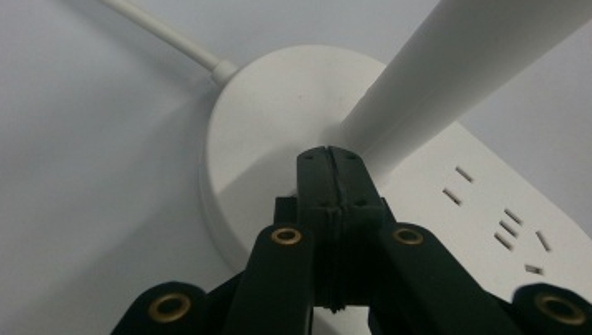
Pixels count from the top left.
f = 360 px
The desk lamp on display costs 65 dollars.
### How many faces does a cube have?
A cube has six faces.

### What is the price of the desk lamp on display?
The desk lamp costs 65 dollars.

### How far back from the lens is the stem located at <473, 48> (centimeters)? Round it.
7 cm

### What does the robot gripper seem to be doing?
Reaching toward a white object

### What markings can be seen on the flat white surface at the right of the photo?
It has a group of small dark slots, like those of a power outlet.

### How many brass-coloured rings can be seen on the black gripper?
Four rings

